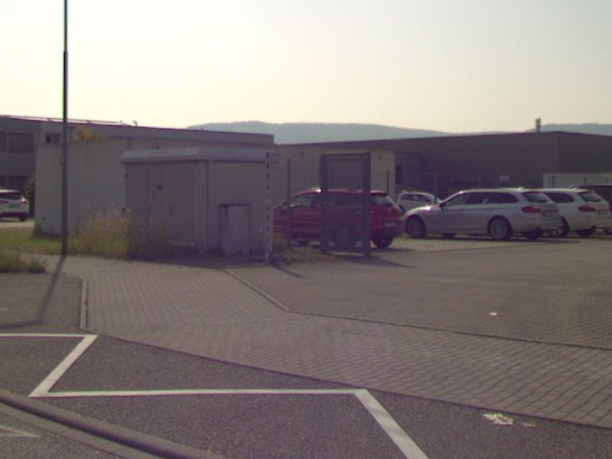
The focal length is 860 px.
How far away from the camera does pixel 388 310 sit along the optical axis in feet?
35.7

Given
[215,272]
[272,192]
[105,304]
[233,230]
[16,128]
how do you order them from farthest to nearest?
[16,128], [272,192], [233,230], [215,272], [105,304]

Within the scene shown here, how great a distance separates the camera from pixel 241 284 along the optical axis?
545 inches

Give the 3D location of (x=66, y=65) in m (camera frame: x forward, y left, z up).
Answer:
(19.20, 5.50, 3.66)

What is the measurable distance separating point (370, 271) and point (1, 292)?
6.58 meters

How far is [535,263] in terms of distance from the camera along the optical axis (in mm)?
17929

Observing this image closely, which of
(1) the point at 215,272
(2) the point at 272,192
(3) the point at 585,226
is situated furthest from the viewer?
(3) the point at 585,226

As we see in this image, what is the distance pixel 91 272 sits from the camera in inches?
647

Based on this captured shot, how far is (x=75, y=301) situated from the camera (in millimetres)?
11858

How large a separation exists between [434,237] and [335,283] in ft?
42.4

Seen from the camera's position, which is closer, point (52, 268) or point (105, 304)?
point (105, 304)

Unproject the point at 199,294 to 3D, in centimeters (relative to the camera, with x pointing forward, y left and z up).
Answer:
(1264, 157, -92)

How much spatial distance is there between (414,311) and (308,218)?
8.91 meters

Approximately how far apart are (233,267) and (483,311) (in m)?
7.06

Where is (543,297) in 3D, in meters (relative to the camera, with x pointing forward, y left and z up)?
(11.79, -3.12, -0.85)

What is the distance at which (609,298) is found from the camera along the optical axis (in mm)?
11573

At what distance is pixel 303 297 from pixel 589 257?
956 cm

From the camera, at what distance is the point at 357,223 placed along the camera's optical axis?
18.3 metres

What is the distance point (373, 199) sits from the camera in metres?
18.2

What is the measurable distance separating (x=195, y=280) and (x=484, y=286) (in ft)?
15.5

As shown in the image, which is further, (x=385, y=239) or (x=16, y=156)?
(x=16, y=156)

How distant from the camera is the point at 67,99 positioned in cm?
1928

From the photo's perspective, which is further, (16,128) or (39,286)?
(16,128)
